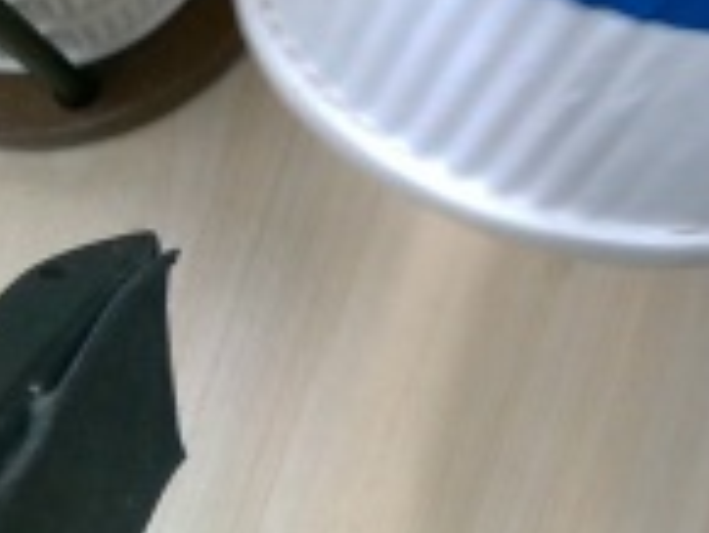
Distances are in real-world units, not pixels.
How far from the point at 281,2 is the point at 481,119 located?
2.4cm

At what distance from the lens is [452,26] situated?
0.085 meters

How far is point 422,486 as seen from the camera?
206 millimetres

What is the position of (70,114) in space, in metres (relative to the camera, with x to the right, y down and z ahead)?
(-0.054, -0.029, 0.210)

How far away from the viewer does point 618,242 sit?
0.092 m

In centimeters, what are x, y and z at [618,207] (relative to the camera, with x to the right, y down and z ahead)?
(2.3, -0.5, 9.0)

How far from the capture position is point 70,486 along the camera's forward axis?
0.257 ft

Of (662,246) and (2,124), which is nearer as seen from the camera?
(662,246)

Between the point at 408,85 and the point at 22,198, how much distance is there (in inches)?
5.78

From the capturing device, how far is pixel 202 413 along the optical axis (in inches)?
8.31

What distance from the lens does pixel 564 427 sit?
0.206 metres

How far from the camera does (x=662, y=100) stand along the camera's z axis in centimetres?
8.3

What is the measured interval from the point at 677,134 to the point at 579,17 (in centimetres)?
1.3

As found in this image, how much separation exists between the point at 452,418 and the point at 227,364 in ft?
0.148

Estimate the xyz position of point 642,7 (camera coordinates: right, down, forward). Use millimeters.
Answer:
(22, -20, 78)

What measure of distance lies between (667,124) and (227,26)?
0.465 ft

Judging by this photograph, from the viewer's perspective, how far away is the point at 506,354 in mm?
209

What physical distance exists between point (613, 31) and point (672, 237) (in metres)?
0.021

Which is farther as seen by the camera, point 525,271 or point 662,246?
point 525,271

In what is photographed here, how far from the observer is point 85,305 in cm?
8.5
